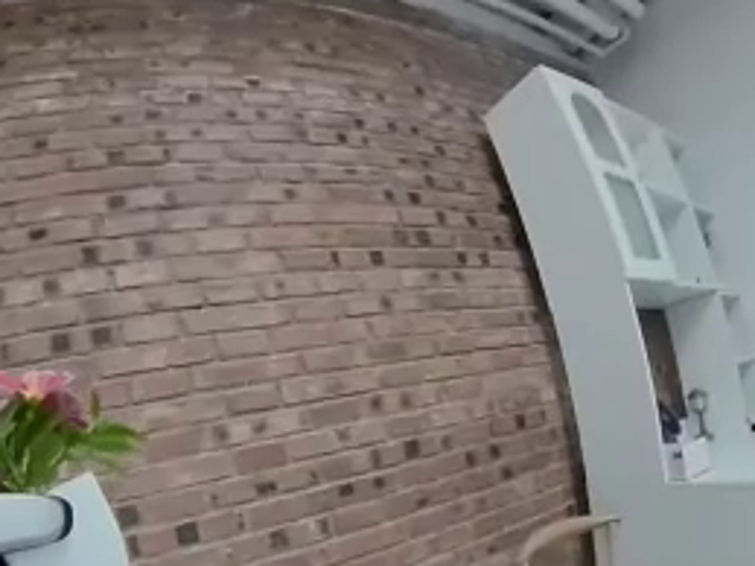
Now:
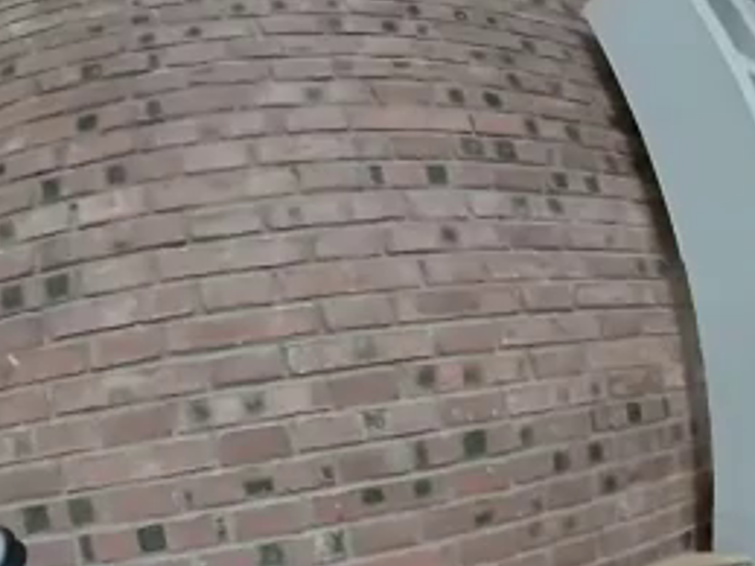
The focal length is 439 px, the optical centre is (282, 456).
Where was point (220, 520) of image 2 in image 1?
[239, 515]
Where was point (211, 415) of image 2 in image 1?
[229, 436]
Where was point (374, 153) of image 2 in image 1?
[333, 241]
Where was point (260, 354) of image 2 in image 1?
[262, 390]
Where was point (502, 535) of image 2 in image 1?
[436, 513]
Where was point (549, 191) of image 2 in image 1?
[453, 266]
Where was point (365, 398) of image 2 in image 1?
[336, 420]
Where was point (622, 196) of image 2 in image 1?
[506, 266]
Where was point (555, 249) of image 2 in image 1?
[458, 309]
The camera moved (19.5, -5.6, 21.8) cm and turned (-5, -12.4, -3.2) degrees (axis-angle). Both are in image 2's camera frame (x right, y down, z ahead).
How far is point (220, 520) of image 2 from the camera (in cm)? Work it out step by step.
Match in image 1: (239, 515)
Lens distortion: small
Corrected for the turn = (239, 515) rotated by (5, 12.4, 3.2) degrees = (332, 476)
Disparity in x = 332 - 220 = 112 px
Pixels from centre = 332 - 282 = 50 px
Depth = (focal length * move right - pixels from centre * move ahead) / disparity = (439 * 19.5 - 50 * 21.8) / 112 = (8560.5 - 1090) / 112 = 7470.5 / 112 = 66.7 cm
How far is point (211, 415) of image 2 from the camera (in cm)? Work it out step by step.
Match in image 1: (229, 436)
Lens distortion: small
Corrected for the turn = (229, 436) rotated by (5, 12.4, 3.2) degrees = (327, 397)
Disparity in x = 327 - 211 = 116 px
Pixels from centre = 327 - 282 = 45 px
Depth = (focal length * move right - pixels from centre * move ahead) / disparity = (439 * 19.5 - 45 * 21.8) / 116 = (8560.5 - 981) / 116 = 7579.5 / 116 = 65.3 cm
